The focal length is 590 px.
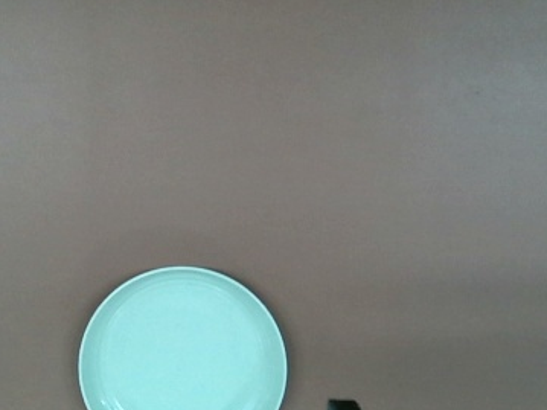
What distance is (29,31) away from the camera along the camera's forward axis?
54.3cm

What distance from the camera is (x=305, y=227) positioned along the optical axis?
22.96 inches

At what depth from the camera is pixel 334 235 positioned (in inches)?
23.10

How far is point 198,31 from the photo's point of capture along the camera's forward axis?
22.07 inches

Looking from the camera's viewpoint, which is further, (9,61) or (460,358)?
(460,358)

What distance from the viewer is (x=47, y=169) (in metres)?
0.553

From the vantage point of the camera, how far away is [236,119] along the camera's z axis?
0.570 metres

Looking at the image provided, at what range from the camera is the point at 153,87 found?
0.559 metres

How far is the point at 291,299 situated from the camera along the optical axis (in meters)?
0.586

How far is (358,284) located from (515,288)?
0.504 ft

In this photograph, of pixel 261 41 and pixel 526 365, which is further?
pixel 526 365

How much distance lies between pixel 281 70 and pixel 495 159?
22.5 cm

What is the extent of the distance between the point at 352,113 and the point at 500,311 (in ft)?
0.796

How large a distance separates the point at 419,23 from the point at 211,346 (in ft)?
1.217

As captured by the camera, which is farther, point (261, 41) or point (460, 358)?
point (460, 358)

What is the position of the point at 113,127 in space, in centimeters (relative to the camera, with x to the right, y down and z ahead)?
(-15.6, -7.6, 55.7)

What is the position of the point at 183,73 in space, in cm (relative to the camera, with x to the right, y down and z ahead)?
(-8.7, -12.7, 56.2)

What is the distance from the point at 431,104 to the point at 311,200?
148 millimetres

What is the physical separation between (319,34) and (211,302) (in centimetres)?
27.9

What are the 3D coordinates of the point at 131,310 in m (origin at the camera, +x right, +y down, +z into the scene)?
(-0.139, 0.102, 0.564)

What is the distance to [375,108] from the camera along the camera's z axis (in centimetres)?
58.4
